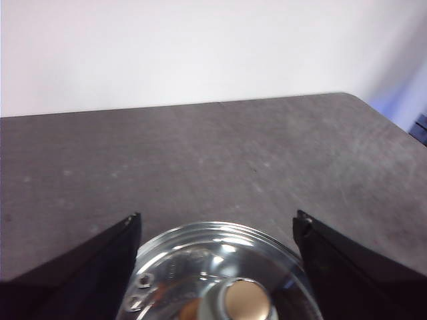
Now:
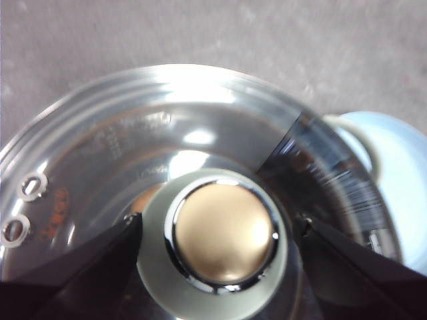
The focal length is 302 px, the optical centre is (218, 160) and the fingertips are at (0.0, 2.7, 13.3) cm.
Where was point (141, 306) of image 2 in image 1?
out of view
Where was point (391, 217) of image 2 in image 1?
out of view
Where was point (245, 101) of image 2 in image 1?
[258, 246]
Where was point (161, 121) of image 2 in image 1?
[204, 255]
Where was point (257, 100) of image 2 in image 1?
[265, 246]
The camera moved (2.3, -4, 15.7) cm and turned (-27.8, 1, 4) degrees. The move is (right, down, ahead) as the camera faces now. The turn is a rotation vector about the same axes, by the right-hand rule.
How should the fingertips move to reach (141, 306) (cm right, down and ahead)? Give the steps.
Same point in image 1: out of view, so can't triangulate
Estimated depth ~ 15.7 cm
Right of the camera = (x - centre x) * depth / focal length = (141 - 218) * 15.7 / 302 = -4.0 cm
Down from the camera = (y - centre y) * depth / focal length = (306 - 160) * 15.7 / 302 = 7.6 cm
From the fingertips = (right, down, depth) - fingertips = (-4.0, 7.6, 15.7) - (0.0, 2.7, 13.3) = (-4.0, 4.9, 2.4) cm
Between the fingers? no
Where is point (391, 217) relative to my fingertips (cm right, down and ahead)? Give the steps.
Same point in image 1: out of view, so can't triangulate
Estimated depth ~ 18.6 cm
Right of the camera ~ 10.5 cm
Down from the camera ~ 3.5 cm
From the fingertips = (right, down, depth) - fingertips = (10.5, 3.5, 18.6) - (0.0, 2.7, 13.3) = (10.5, 0.8, 5.3) cm
Between the fingers? no
